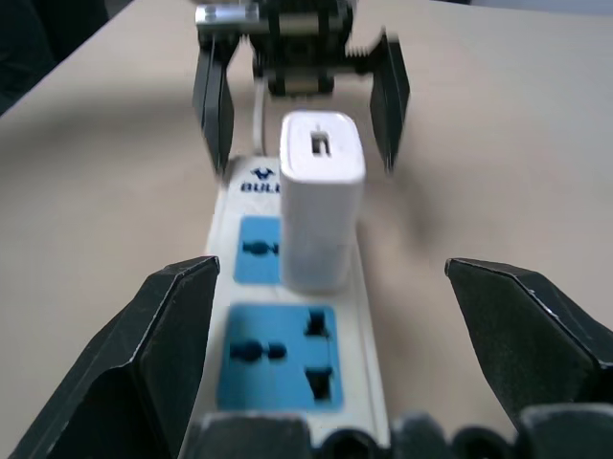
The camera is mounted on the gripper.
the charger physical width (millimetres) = 22
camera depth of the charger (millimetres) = 107
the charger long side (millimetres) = 65
